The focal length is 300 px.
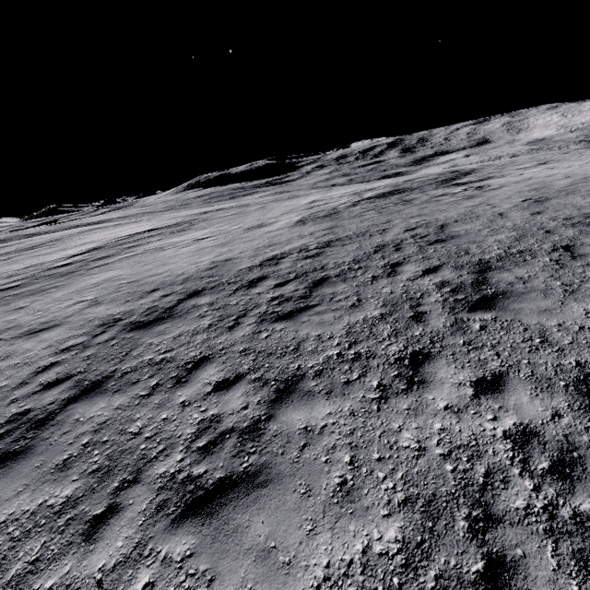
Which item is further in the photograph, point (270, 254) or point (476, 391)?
point (270, 254)

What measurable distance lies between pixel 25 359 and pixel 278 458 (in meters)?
7.90

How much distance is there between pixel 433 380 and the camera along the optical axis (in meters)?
4.42

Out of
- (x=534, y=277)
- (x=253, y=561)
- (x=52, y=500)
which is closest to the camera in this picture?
(x=253, y=561)

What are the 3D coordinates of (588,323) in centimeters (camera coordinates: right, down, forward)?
(486, 47, 488)

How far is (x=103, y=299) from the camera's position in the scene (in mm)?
10914

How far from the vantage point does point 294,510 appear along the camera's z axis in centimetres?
319

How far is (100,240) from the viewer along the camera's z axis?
94.4 ft

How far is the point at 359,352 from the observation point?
17.4ft

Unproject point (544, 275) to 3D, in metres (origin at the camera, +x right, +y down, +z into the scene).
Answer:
(5.46, -0.43, 6.46)

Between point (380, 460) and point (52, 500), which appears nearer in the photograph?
point (380, 460)

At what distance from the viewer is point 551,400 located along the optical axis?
376 cm

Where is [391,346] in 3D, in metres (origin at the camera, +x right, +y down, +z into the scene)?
(1.73, 0.92, 5.31)

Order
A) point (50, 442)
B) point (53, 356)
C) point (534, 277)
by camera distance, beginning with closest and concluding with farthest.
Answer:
point (50, 442)
point (534, 277)
point (53, 356)

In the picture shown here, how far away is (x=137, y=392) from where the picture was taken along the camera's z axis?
217 inches

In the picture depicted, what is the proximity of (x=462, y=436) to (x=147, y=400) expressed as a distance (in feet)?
16.2

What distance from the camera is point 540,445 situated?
3297 mm

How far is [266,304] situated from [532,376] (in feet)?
18.2

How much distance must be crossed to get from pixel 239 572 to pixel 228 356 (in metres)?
3.58

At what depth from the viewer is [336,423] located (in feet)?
13.3

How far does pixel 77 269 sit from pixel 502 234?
2093cm

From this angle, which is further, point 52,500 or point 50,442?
point 50,442

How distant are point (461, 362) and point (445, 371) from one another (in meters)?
0.33
